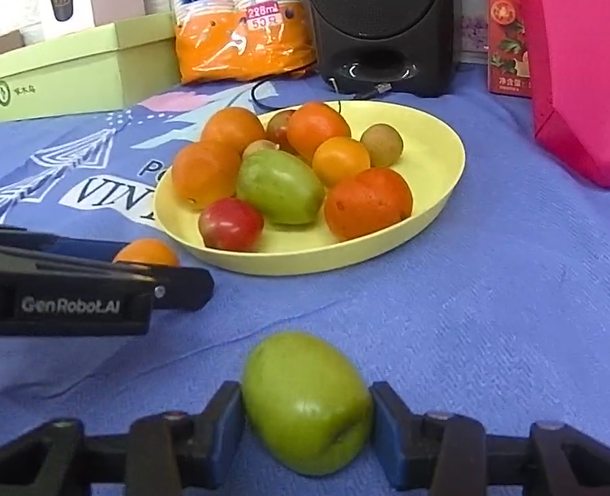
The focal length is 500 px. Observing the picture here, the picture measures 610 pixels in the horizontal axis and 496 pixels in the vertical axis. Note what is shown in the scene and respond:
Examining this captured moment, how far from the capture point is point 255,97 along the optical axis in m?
0.445

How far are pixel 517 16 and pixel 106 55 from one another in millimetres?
385

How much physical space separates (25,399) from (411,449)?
164 mm

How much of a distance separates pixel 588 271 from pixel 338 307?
11.7cm

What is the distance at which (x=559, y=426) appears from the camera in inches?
3.34

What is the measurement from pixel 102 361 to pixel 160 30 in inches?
16.46

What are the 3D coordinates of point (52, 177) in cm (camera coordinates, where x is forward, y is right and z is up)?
(37.3, -20.7, 6.0)

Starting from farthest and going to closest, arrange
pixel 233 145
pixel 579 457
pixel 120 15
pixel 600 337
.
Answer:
1. pixel 120 15
2. pixel 233 145
3. pixel 600 337
4. pixel 579 457

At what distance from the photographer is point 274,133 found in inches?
12.81

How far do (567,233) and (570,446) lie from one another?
175 millimetres

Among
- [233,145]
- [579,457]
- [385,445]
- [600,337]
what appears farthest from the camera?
[233,145]

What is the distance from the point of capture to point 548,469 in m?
0.070

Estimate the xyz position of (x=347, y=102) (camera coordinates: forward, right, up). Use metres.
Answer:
(0.353, 0.031, 0.105)

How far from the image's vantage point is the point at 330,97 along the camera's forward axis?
430 millimetres

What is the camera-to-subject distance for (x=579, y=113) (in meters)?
0.239

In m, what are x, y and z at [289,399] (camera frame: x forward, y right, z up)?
(0.118, -0.004, -0.037)

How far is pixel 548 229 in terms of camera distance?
0.230 meters

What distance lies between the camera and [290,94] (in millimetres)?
445

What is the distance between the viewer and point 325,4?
39.4 cm

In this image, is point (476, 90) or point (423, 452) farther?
point (476, 90)

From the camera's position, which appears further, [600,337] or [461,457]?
[600,337]

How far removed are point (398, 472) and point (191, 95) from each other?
1.509 ft
